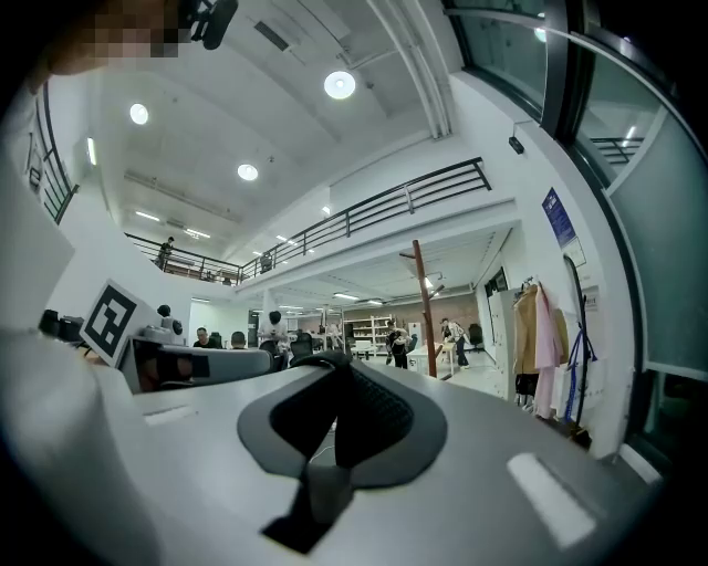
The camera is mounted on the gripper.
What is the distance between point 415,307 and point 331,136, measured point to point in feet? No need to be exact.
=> I'd say 22 feet.
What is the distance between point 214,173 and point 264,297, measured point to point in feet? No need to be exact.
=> I'd say 15 feet.
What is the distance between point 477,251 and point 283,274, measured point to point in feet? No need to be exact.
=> I'd say 15 feet.
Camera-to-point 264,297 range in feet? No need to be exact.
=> Roughly 14 feet.
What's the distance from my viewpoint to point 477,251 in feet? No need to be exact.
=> The camera is 11 feet from point 477,251.
